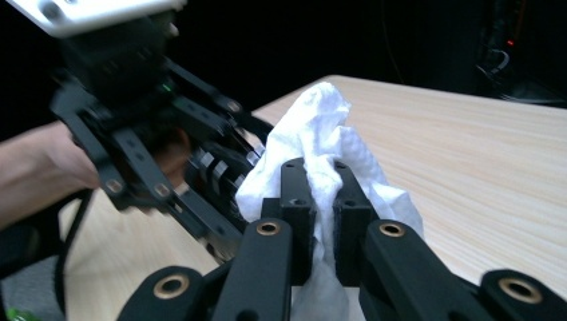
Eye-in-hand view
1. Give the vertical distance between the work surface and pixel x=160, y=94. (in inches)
7.2 inches.
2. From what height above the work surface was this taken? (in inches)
8.9 inches.
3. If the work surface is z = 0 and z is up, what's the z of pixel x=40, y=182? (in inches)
5.2 inches.
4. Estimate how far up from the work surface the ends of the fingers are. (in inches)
6.3 inches.
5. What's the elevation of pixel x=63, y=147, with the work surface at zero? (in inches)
6.3 inches.
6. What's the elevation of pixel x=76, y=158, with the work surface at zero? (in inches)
6.1 inches.
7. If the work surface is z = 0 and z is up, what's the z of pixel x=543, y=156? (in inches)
0.0 inches.
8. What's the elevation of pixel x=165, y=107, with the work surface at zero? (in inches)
6.9 inches.
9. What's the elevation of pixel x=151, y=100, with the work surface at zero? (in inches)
7.2 inches.
